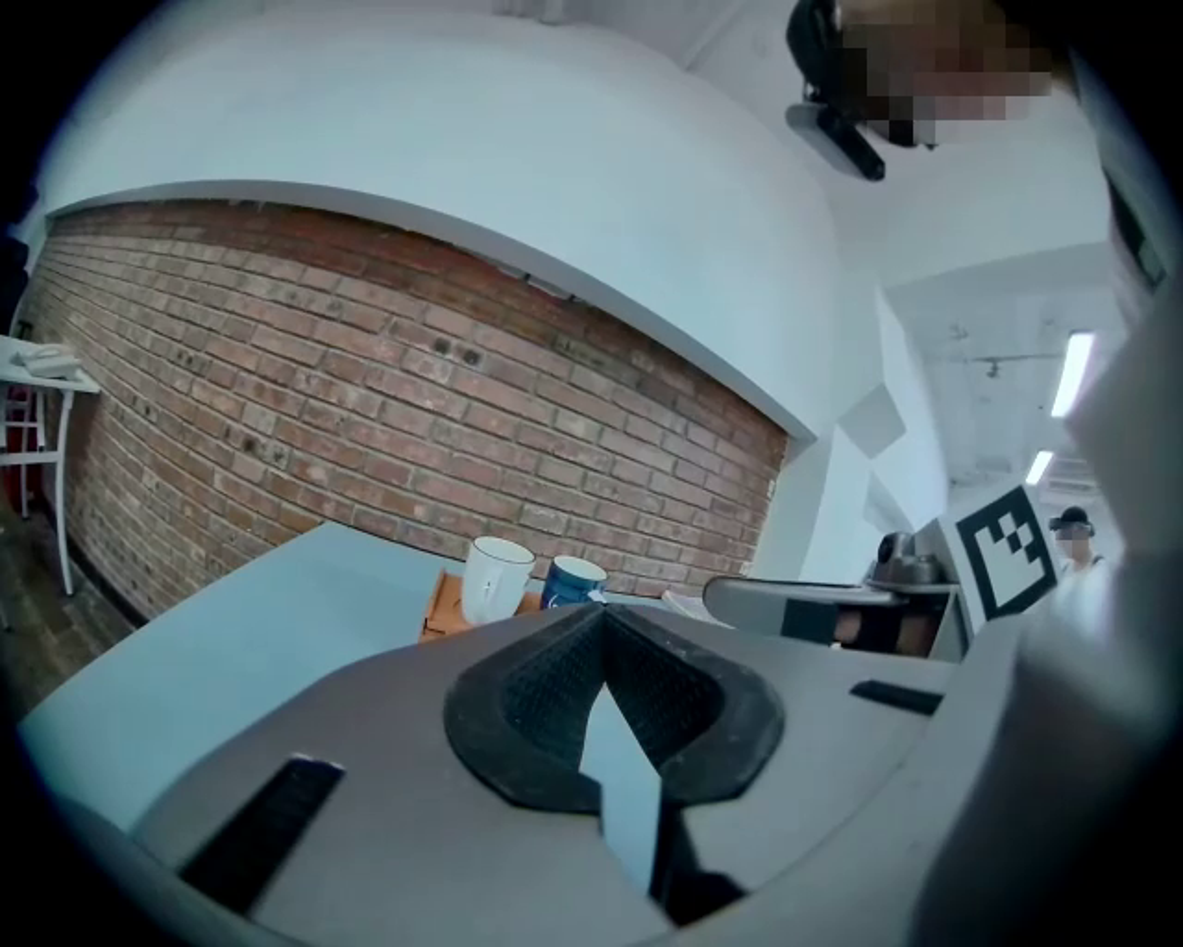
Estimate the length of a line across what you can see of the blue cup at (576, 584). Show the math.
Physical size ≈ 6.8 cm
Edges: (546, 580), (602, 589)
Size in pixels = sqrt((602 - 546)^2 + (589 - 580)^2) = 57 px
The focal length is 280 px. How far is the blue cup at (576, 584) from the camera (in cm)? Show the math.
Depth = focal length * physical size / size in pixels = 280 * 6.8 / 57 = 33.4 cm
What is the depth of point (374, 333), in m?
0.47
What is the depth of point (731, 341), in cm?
63.4
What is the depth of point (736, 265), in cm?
62.9
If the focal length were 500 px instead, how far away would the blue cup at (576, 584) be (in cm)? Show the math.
Depth = focal length * physical size / size in pixels = 500 * 6.8 / 57 = 59.6 cm
